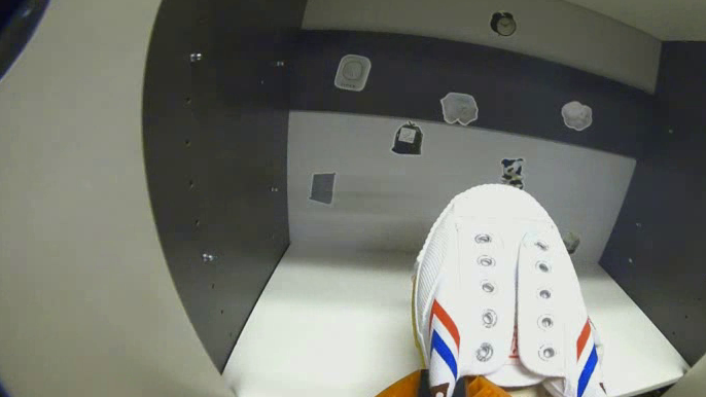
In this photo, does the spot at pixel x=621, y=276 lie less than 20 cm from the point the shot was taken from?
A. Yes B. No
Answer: B. No
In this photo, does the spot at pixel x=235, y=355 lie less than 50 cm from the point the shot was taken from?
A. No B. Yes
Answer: B. Yes
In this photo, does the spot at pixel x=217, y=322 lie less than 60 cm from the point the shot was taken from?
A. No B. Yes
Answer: B. Yes
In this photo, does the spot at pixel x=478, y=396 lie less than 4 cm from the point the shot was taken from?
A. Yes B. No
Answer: B. No
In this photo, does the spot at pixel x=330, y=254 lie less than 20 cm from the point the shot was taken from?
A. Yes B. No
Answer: B. No
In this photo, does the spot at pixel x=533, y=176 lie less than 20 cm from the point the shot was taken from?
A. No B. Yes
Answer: A. No
